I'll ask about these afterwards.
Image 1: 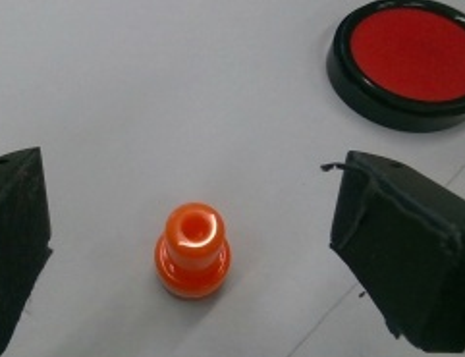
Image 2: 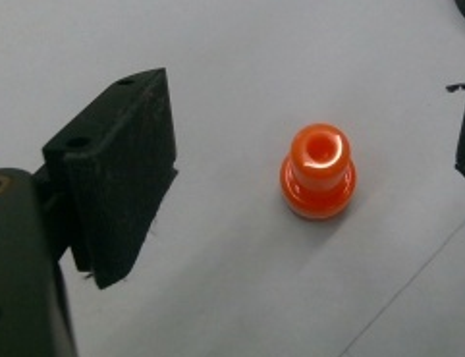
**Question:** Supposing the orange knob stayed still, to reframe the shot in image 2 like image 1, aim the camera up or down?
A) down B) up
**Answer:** B)

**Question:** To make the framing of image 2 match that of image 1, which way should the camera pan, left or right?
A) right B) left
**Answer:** A)

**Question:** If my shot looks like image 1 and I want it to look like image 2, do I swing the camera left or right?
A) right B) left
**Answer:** B)

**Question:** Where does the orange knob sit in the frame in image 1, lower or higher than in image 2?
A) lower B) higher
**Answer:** A)

